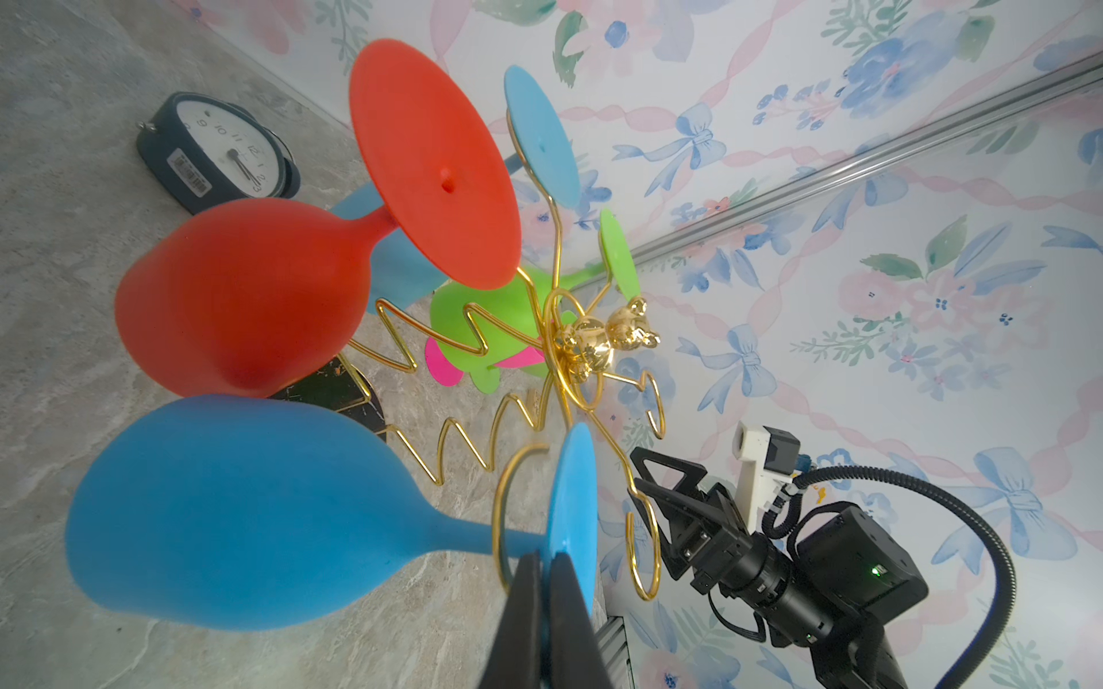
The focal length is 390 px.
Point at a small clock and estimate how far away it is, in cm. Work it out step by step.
Pixel: (212, 154)
Edges: (174, 196), (258, 122)
Size in the image = √((258 - 174)² + (196 - 122)²) = 112 px
Actual size ≈ 9.0 cm
Depth = focal length × actual size / size in the image = 390 × 9.0 / 112 = 31.3 cm
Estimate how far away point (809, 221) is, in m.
0.769
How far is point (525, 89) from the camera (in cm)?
21.4
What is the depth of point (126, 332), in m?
0.166
